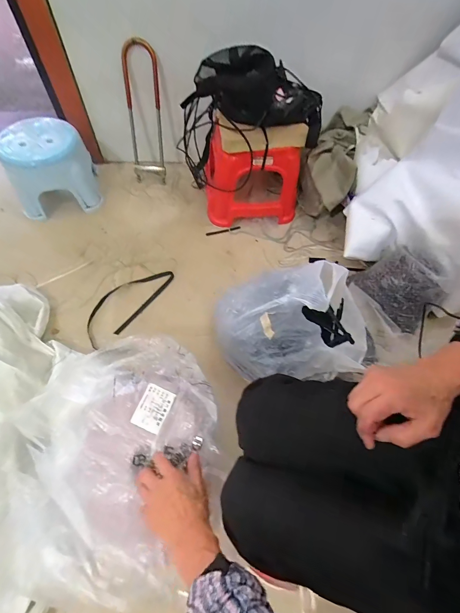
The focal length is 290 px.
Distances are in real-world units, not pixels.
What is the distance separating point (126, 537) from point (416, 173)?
3.902 feet

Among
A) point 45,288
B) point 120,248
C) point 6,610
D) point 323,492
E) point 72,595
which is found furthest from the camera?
point 120,248

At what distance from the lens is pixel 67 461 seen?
491 mm

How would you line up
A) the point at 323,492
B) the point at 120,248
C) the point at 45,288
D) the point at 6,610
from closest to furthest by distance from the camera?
the point at 323,492
the point at 6,610
the point at 45,288
the point at 120,248

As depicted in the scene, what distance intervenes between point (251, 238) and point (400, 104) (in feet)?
2.05

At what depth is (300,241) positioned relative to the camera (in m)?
1.03

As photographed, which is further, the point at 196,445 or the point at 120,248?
the point at 120,248

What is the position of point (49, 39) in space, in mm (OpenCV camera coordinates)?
(-507, -750, 819)

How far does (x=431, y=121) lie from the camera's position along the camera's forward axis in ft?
3.18

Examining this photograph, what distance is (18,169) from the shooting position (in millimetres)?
876

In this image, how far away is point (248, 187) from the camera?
43.28 inches

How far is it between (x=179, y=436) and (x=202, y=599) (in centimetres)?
24.1

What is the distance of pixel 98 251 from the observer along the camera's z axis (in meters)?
0.95

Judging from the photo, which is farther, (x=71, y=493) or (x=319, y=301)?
(x=319, y=301)

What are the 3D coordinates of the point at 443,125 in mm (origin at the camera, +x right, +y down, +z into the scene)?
(637, -541, 869)

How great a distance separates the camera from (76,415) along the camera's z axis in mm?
523

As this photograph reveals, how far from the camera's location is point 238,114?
837mm

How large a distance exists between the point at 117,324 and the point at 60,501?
0.44 metres

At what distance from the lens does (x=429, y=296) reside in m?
0.78

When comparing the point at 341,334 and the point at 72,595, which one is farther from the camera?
the point at 341,334

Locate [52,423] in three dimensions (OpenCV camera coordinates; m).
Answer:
(-0.316, 0.210, 0.520)

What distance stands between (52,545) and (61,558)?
0.076 ft

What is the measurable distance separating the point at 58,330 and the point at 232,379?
0.50 meters
